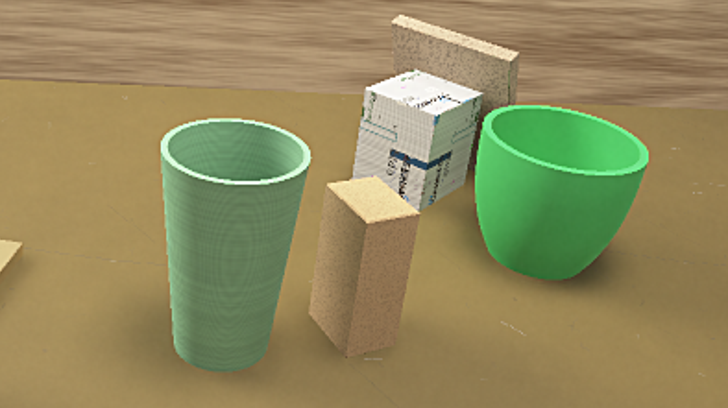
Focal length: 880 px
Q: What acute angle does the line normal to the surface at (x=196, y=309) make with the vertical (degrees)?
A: 84
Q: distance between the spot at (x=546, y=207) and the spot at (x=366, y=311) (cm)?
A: 12.7
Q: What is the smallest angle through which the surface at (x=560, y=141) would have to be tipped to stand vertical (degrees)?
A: 3
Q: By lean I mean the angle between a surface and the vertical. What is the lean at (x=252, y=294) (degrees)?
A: 6
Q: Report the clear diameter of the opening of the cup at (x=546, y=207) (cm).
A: 8.7
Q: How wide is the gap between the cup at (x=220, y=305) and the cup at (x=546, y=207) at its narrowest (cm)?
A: 14.0
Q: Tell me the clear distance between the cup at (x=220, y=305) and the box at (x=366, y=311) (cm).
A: 2.1
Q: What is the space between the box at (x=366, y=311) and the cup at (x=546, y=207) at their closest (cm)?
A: 8.9
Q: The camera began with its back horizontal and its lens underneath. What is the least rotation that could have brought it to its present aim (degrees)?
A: 62
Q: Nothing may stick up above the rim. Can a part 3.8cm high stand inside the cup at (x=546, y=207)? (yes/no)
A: Yes
